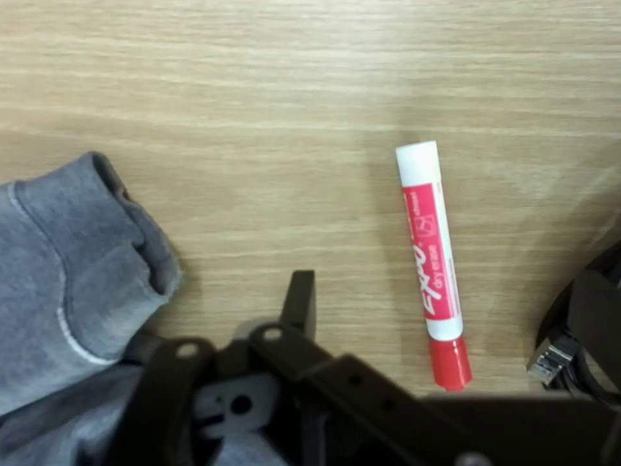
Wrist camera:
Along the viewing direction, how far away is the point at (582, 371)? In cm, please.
22.0
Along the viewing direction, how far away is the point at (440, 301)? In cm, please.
21.4
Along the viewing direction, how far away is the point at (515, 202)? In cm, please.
21.6
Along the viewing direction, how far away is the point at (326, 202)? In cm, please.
22.7
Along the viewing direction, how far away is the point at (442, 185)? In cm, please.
21.9
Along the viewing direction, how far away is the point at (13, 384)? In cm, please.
20.7
